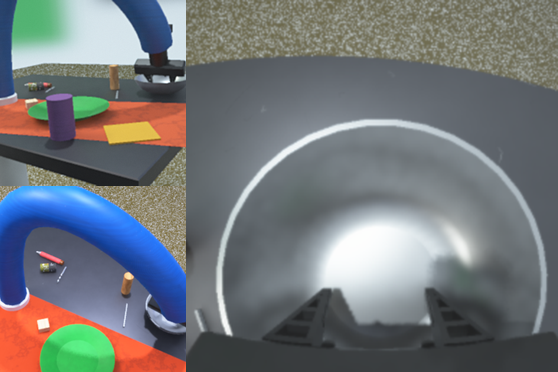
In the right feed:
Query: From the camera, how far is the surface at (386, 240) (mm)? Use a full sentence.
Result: Along the camera's viewing axis, the surface at (386, 240) is 150 millimeters out.
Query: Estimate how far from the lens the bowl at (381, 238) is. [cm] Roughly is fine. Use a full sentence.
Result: In camera coordinates, the bowl at (381, 238) has a depth of 15 centimeters.
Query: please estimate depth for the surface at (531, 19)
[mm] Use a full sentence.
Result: The surface at (531, 19) appears at a camera distance of 893 millimeters.
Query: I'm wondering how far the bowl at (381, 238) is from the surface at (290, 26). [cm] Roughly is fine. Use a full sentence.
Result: In the real scene, the surface at (290, 26) and the bowl at (381, 238) are separated by 109 centimeters, point to point.
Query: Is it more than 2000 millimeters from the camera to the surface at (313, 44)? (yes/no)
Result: No
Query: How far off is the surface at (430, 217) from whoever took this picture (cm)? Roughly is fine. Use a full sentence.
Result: From where the picture was taken, the surface at (430, 217) is about 15 centimeters away.
